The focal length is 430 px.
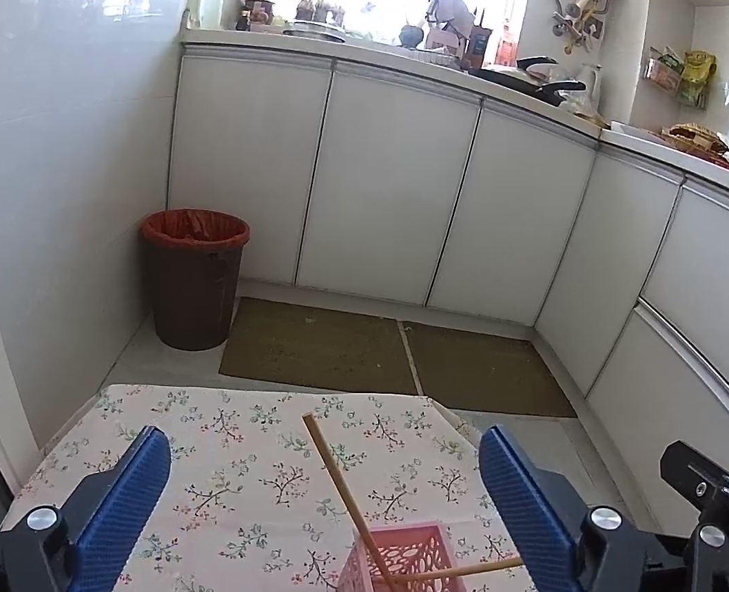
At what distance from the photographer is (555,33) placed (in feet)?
4.549

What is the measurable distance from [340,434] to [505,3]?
1795 mm

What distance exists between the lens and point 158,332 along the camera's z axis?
3.267 ft

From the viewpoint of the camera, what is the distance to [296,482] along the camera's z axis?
1.409ft

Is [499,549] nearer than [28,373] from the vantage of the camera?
Yes

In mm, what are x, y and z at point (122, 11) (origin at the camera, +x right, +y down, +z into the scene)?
(-422, -533, 551)

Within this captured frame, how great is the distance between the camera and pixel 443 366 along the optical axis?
3.905ft

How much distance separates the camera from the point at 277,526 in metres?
0.376

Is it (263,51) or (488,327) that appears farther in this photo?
(488,327)

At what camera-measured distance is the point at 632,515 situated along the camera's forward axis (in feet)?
2.496

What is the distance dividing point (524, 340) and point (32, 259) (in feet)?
4.671

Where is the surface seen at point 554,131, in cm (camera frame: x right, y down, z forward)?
(55.0, -47.2, 106.8)

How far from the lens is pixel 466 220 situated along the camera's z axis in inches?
46.56

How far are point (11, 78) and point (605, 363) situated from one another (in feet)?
4.344

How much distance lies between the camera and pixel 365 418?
534 mm

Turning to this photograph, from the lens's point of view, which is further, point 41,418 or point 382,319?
point 382,319

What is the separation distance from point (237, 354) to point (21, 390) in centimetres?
58.5

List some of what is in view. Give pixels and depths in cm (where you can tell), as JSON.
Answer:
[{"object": "floral tablecloth", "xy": [218, 503], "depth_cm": 38.1}, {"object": "red liner", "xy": [196, 228]}, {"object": "pink perforated basket", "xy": [400, 582], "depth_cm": 28.8}]
